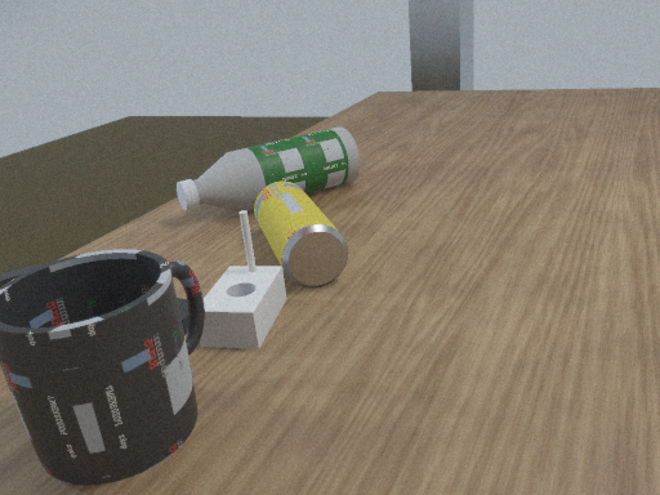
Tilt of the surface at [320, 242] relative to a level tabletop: 90°
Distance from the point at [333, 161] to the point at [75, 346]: 0.437 m
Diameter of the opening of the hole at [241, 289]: 0.021 m
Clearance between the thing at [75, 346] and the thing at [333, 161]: 0.253 m
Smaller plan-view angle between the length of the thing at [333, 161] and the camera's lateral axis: 31°
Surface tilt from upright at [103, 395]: 1°
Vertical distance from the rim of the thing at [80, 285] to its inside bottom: 0.088 m
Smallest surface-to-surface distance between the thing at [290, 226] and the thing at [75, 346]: 0.096 m
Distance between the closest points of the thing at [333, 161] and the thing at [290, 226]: 0.052 m
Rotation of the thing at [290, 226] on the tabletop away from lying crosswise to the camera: 74°
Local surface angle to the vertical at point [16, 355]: 0°
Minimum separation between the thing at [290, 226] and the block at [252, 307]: 0.006 m
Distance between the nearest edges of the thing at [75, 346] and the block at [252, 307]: 0.019 m
